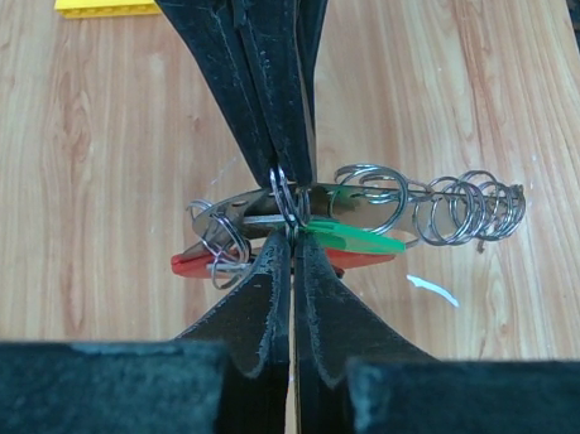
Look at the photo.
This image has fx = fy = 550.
> How much approach distance remains between the fingertips and the small yellow block at pixel 86,0? In inches, please. Just the number.
12.3
> aim check on the green tag at pixel 339,236, tolerance 0.9in
yes
